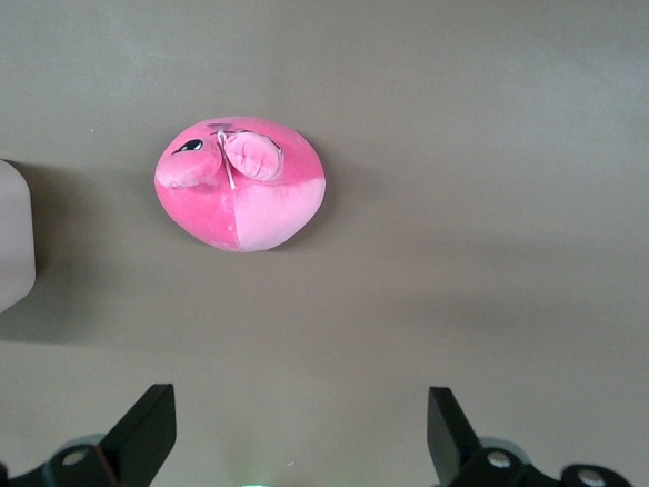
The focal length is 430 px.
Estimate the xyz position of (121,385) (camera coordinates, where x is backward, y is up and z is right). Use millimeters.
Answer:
(-640, -210, -300)

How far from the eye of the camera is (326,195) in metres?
0.57

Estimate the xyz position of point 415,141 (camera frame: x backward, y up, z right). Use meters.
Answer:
(-0.547, 0.130, 0.116)

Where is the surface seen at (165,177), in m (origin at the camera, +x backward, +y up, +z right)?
(-0.402, 0.062, -0.148)

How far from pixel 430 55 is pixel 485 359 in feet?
1.40

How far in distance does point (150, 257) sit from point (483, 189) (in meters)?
0.46

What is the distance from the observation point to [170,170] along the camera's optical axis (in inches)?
15.62

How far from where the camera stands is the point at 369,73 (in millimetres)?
527

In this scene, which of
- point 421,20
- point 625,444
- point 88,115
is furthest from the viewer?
point 625,444

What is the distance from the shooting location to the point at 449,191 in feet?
1.84

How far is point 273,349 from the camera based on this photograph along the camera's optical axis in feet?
2.04

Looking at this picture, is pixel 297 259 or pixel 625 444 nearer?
pixel 297 259

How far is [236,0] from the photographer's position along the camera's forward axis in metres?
0.51

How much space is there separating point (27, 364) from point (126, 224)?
26.9 centimetres

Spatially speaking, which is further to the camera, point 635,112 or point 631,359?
point 631,359

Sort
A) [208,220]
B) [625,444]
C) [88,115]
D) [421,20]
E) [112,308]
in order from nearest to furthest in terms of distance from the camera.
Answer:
[208,220] → [421,20] → [88,115] → [112,308] → [625,444]

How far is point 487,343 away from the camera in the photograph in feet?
2.02

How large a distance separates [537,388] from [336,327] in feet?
1.04

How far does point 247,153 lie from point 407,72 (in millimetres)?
258

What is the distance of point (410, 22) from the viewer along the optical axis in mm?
512

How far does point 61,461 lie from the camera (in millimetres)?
111

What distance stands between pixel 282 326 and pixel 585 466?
1.710 feet

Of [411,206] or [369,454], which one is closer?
[411,206]
